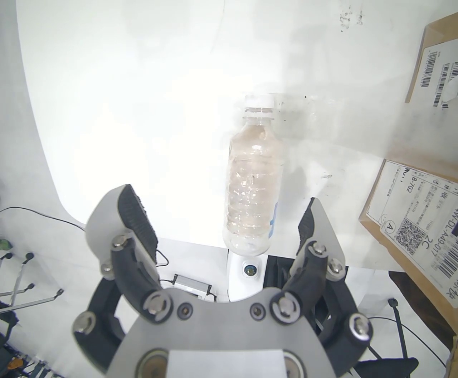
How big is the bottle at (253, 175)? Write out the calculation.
True size ~ 17.5 cm
Edges: (246, 255), (262, 95)
Size in the image = sqrt((262 - 246)**2 + (255 - 95)**2) = 161 px
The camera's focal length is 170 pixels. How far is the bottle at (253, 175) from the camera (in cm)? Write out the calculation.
Distance from the camera = focal length * true size / size in the image = 170 * 17.5 / 161 = 18.5 cm
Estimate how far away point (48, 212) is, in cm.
118.1
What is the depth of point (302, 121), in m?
0.196
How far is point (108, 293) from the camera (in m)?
0.075
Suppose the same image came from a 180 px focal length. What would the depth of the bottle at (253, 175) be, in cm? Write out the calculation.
Distance from the camera = focal length * true size / size in the image = 180 * 17.5 / 161 = 19.6 cm
